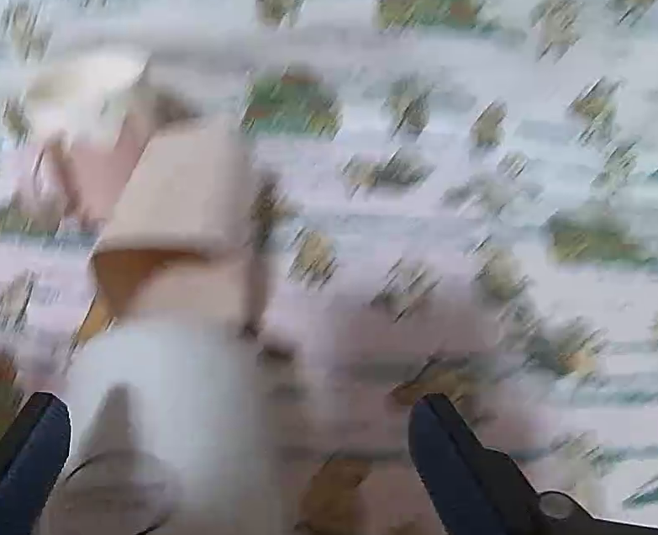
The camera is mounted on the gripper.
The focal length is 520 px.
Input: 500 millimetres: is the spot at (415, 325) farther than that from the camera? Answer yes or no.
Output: No
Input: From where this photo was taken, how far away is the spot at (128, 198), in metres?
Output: Roughly 0.225 metres
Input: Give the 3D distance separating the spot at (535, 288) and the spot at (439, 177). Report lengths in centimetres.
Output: Roughly 11.1 centimetres
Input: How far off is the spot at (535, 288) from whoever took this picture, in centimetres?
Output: Roughly 27.7 centimetres
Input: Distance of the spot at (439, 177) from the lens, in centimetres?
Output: Roughly 35.0 centimetres
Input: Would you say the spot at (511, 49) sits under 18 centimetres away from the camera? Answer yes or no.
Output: No
